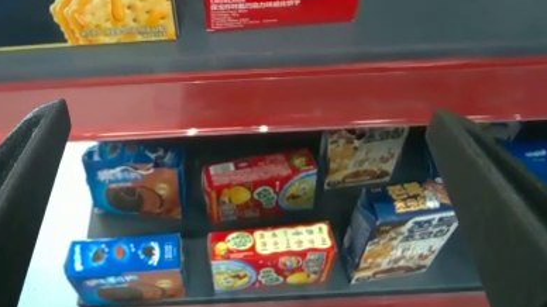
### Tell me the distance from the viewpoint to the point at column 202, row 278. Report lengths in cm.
56.7 centimeters.

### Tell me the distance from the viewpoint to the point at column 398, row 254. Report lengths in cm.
54.4 centimeters.

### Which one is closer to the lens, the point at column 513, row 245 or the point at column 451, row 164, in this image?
The point at column 513, row 245.

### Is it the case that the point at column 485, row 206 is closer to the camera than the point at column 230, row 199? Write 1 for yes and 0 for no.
1

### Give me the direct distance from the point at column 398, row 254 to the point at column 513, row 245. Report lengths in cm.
46.5 centimeters.

